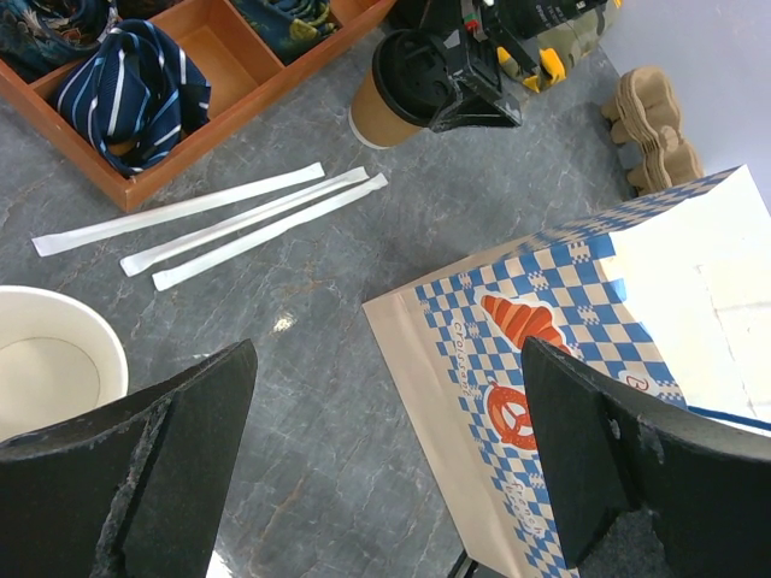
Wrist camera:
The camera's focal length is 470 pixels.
forward reach from the gripper tips to the white straw seen at (63, 241) (metres):
0.169
the bag seen at (614, 285) camera range (metres):
0.223
the white straw seen at (63, 241) horizontal side vs hand:
left
